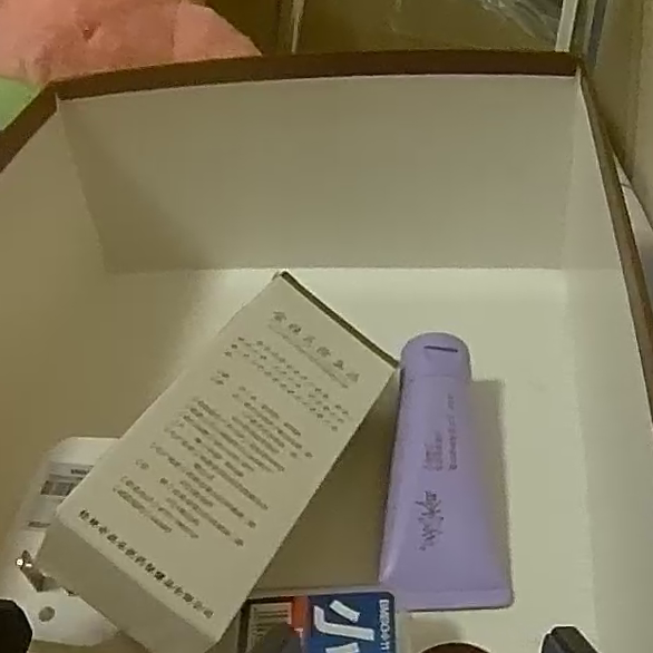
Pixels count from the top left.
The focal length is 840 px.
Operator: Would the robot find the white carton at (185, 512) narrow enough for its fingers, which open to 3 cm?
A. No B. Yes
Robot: A
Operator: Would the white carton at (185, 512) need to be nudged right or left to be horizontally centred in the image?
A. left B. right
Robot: B
